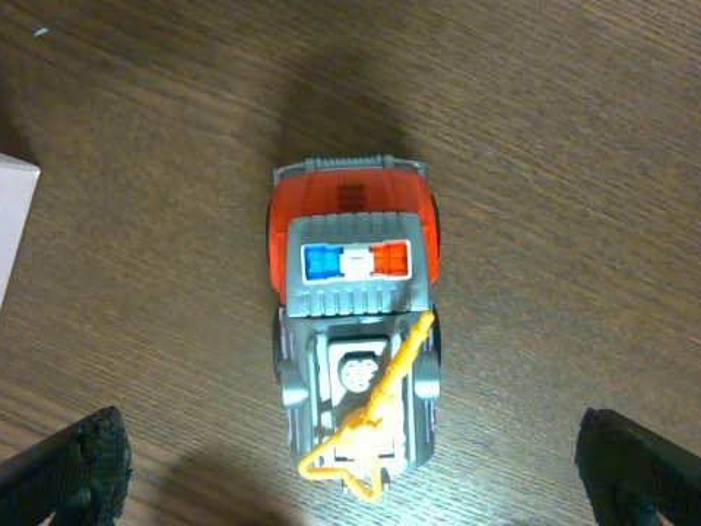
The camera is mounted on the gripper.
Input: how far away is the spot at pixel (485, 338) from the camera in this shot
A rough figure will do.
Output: Approx. 21 centimetres
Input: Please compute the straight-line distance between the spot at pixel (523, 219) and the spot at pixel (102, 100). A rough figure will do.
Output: Approx. 18 centimetres
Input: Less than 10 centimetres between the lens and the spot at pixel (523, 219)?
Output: No
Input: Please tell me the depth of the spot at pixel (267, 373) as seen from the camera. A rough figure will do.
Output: Approx. 21 centimetres
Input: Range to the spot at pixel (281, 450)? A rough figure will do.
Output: Approx. 21 centimetres
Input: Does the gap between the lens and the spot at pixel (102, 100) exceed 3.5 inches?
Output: Yes
